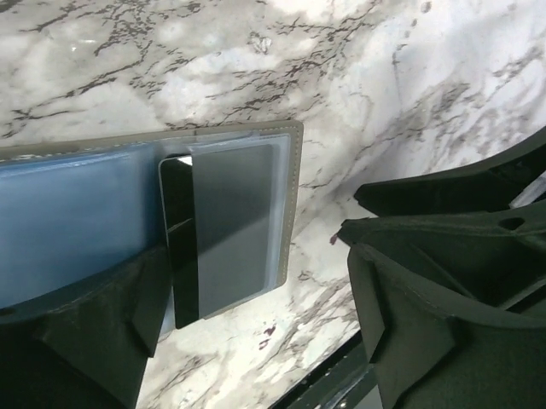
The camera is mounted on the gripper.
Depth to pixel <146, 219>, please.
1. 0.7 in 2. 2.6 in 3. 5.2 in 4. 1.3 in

3. 5.2 in

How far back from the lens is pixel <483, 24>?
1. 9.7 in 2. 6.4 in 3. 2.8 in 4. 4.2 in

1. 9.7 in

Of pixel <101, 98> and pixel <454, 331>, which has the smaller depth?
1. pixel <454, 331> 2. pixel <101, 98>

1. pixel <454, 331>

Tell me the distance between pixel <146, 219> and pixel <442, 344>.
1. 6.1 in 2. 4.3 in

2. 4.3 in

